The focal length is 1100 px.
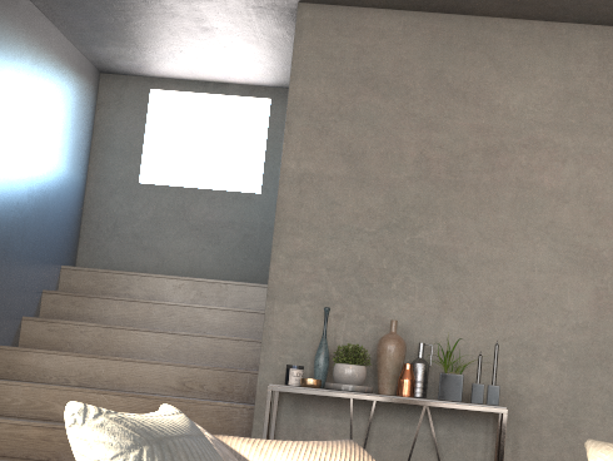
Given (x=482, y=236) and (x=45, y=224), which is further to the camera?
(x=45, y=224)

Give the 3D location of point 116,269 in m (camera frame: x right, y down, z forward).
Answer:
(-1.23, 0.26, 7.28)

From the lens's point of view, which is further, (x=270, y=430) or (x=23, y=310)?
(x=23, y=310)

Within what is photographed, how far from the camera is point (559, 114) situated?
5.46 metres

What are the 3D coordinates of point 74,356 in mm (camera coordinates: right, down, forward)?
(-1259, 685, 6060)

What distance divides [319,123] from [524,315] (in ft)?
4.58

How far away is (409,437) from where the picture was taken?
5.30 m

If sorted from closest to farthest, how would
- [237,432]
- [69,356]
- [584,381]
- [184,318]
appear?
[584,381]
[237,432]
[69,356]
[184,318]

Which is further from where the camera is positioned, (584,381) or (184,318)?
(184,318)

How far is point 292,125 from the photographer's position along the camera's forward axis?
558 centimetres

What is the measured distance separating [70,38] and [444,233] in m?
2.75

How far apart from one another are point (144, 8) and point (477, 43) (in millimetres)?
1820

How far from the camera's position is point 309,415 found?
5363 millimetres

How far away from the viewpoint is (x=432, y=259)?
17.8ft

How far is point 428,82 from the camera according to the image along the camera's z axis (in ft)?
18.2

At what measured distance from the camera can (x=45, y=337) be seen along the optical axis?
638 centimetres

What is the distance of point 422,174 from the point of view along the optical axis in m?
5.48

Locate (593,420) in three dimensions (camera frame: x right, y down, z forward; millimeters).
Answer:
(1377, 909, 5226)

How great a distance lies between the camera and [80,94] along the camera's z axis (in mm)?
7100

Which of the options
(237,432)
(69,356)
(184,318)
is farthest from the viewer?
(184,318)

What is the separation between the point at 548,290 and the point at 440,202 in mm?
680

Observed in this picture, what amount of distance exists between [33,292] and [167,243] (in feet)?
3.40

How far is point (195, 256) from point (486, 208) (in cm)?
244
